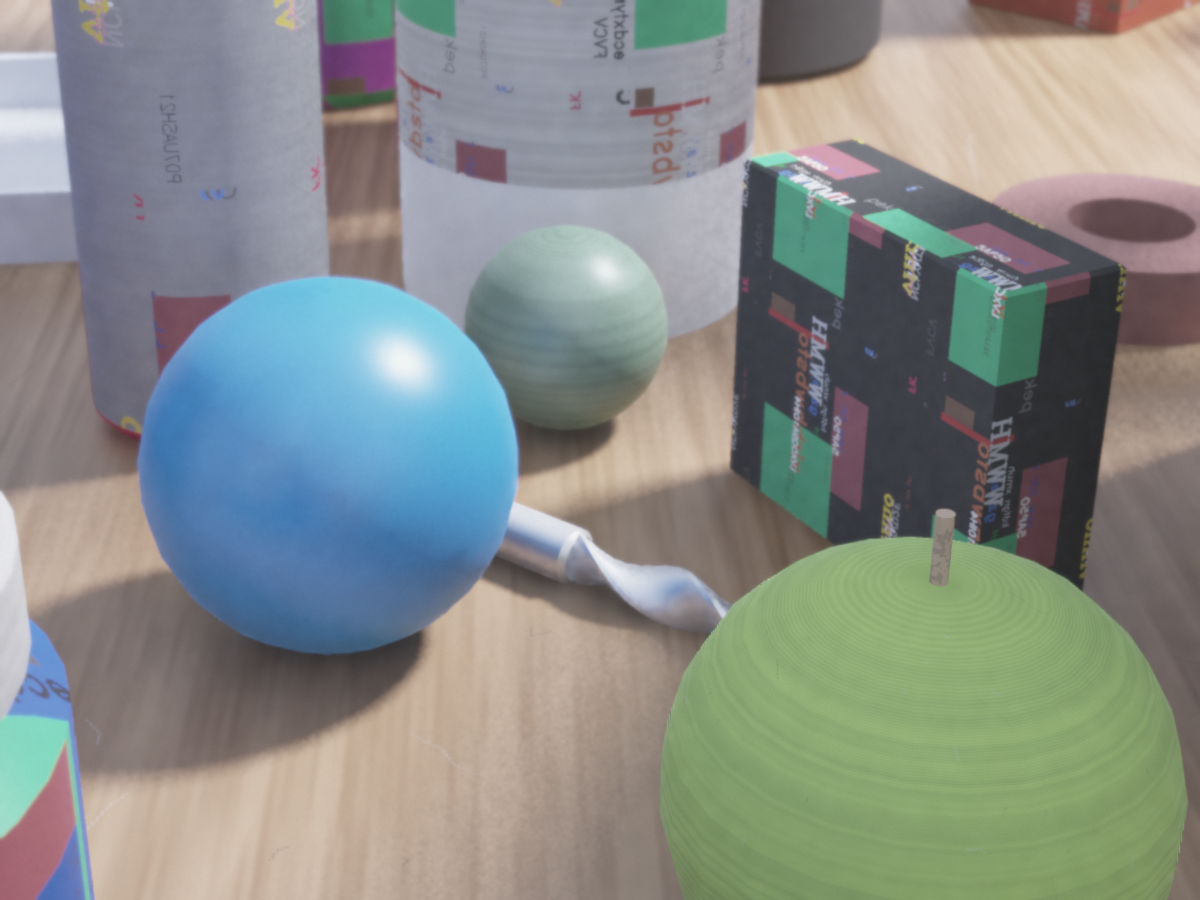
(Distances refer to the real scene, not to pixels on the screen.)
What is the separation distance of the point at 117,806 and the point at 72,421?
0.14 metres

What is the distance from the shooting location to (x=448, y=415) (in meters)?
0.35

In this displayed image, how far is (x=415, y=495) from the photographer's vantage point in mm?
344

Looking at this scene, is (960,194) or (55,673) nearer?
(55,673)

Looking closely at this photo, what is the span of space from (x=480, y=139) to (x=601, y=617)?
140 mm

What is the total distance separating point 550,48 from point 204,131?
90 millimetres

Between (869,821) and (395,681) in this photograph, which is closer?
(869,821)

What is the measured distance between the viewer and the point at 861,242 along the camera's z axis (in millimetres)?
384

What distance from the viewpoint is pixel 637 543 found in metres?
0.42

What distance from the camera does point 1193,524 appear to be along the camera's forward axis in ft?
1.40

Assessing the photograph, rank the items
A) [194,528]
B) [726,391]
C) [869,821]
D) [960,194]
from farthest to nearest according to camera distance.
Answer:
1. [726,391]
2. [960,194]
3. [194,528]
4. [869,821]

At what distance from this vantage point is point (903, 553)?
283 millimetres

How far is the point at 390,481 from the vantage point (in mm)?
341

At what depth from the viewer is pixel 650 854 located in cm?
32.8

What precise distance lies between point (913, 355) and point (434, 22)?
0.16m

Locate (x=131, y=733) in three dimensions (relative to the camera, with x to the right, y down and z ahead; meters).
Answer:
(-0.080, 0.048, 0.355)

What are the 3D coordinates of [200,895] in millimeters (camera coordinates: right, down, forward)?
(-61, 68, 317)
